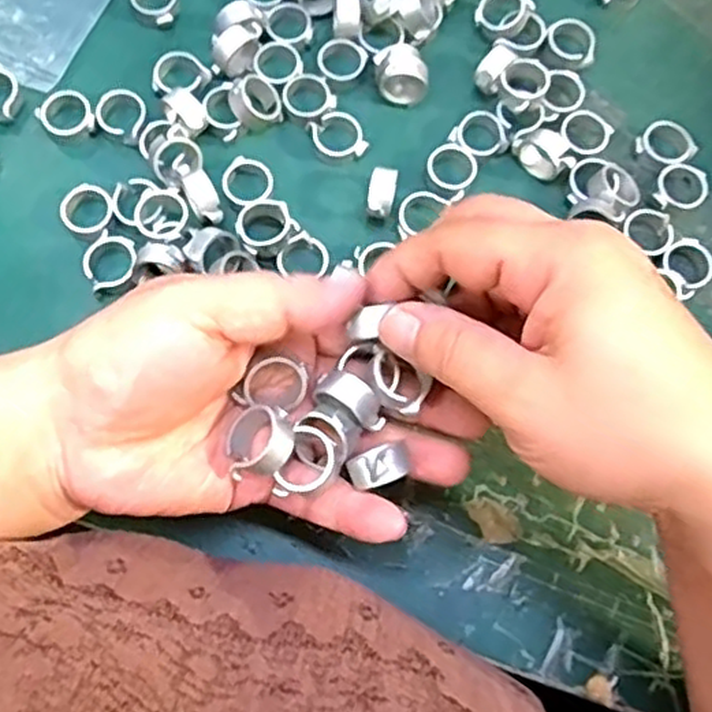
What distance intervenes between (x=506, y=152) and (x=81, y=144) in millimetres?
181

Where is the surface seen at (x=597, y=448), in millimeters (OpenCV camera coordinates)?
(62, 24, 203)

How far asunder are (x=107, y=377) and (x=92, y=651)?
0.238 feet

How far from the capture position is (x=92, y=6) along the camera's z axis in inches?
13.34

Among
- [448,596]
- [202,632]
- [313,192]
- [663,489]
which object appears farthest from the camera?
[313,192]

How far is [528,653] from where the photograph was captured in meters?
0.288

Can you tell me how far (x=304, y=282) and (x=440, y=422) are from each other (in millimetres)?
67

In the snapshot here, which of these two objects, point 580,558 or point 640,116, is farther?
point 640,116

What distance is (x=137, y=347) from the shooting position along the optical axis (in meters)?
0.217

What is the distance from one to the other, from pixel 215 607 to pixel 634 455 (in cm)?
12.9

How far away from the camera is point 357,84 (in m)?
0.339

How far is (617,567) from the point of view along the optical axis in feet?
0.966

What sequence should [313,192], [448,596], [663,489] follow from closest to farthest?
1. [663,489]
2. [448,596]
3. [313,192]

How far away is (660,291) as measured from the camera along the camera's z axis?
204 millimetres

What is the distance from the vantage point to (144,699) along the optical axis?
0.602ft

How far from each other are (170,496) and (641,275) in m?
0.151

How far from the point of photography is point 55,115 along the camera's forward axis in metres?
0.328

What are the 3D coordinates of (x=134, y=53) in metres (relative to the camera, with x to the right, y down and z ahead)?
(-0.098, -0.134, 0.339)

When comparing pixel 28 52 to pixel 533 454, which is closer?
pixel 533 454

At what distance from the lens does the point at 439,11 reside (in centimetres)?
34.4

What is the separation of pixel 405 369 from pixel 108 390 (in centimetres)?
9.7

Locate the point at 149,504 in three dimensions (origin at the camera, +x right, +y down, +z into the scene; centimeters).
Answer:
(-6.3, 4.6, 23.8)

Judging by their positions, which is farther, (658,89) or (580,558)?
(658,89)
